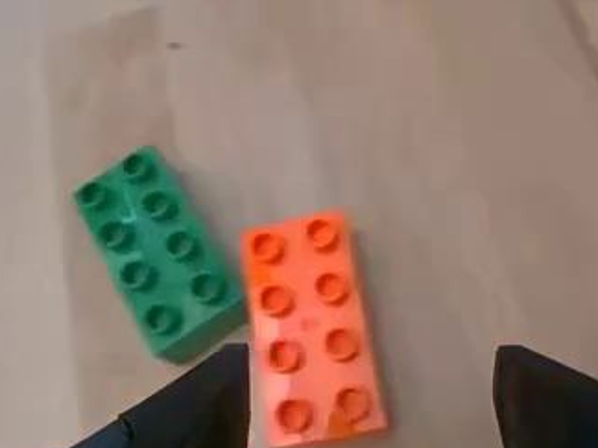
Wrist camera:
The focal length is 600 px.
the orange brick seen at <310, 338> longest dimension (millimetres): 62
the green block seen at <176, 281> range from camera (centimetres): 17.7
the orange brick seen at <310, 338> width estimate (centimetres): 3.1
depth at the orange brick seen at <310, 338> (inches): 6.4
